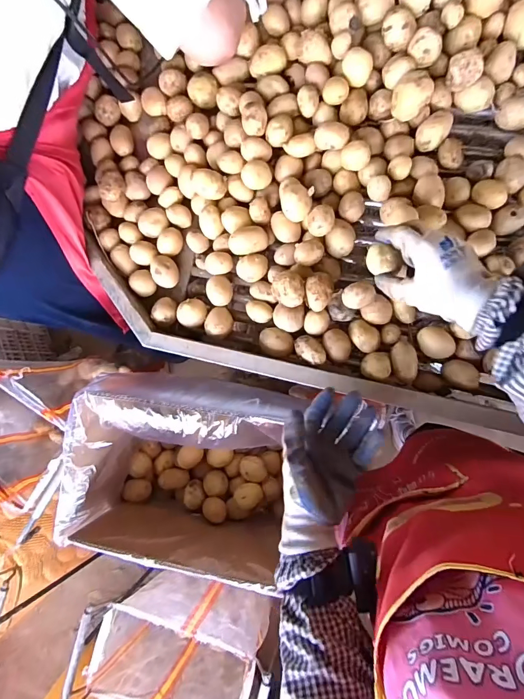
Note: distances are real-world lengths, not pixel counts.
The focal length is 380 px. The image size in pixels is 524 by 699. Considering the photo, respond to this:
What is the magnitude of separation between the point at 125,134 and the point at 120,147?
0.081 ft

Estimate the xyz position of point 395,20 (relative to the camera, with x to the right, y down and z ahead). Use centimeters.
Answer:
(17.8, -43.7, 50.9)

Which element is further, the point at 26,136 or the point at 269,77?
the point at 269,77

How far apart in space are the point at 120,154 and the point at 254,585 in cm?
71.3

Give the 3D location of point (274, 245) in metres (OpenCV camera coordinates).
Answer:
(0.020, -0.164, 0.602)

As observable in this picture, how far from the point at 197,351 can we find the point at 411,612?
1.316ft

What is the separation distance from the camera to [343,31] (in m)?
0.53

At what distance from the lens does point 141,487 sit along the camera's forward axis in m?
0.76

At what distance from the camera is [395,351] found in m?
0.53

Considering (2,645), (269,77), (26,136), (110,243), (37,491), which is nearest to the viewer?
(26,136)

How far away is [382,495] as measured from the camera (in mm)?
667

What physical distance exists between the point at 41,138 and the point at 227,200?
0.849 feet

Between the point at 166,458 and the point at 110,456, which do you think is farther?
the point at 166,458

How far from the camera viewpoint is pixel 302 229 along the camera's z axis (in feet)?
1.89

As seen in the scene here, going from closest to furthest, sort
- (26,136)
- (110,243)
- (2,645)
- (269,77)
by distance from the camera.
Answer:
(26,136) → (269,77) → (110,243) → (2,645)

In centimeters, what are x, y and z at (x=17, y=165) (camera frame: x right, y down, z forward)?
(-31.1, -23.4, 48.6)

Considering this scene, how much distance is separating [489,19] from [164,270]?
57.3cm

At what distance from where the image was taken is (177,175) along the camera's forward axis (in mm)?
613

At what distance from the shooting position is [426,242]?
0.40 meters

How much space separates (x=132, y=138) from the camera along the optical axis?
649 mm

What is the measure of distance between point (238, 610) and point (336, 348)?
0.66 meters

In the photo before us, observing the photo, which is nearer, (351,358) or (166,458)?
(351,358)

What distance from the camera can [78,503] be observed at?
603 millimetres
